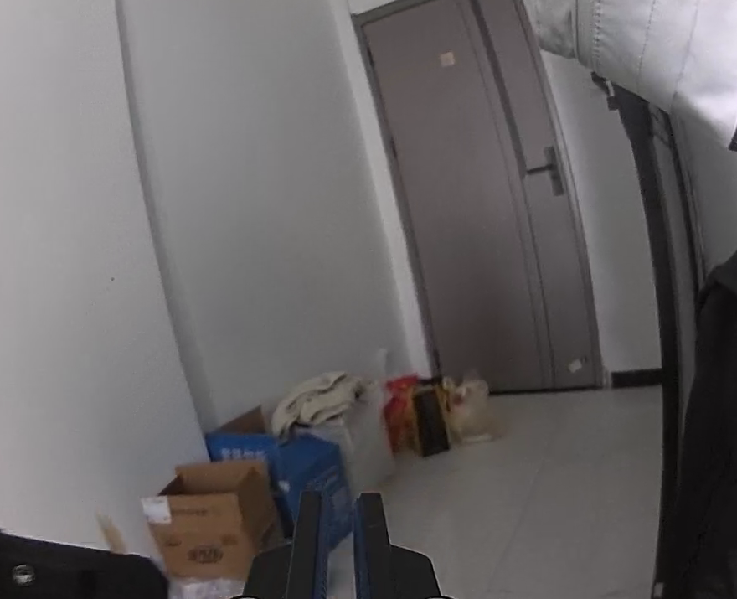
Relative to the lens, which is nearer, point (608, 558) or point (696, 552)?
point (696, 552)

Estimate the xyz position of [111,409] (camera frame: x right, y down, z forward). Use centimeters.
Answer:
(-59.5, 24.2, 107.6)

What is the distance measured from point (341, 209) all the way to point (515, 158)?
32.03 inches

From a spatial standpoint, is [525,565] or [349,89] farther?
[349,89]

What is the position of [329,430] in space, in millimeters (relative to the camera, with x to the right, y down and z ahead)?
(-108, 363, 1409)

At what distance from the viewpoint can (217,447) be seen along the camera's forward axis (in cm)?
129.7

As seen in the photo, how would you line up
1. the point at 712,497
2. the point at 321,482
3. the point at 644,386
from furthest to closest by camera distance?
the point at 644,386
the point at 321,482
the point at 712,497

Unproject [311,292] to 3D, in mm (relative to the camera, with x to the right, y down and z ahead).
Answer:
(-207, -26, 1904)

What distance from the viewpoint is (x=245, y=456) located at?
1.259m

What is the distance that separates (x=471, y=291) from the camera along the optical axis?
2.432m

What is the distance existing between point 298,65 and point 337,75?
32.1cm

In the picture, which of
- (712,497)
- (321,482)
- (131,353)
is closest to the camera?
(712,497)

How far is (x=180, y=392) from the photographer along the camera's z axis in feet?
4.145

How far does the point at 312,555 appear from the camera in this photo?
8.8 centimetres

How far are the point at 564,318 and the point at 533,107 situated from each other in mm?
958

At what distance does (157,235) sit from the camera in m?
1.309

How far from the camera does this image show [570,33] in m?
0.240

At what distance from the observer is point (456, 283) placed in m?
2.465

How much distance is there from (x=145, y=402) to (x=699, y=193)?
1385 mm

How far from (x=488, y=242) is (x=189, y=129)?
142.8 cm

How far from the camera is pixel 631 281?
2.048 metres

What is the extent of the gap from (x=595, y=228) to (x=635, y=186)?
0.263 metres

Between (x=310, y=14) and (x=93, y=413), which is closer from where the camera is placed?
(x=93, y=413)
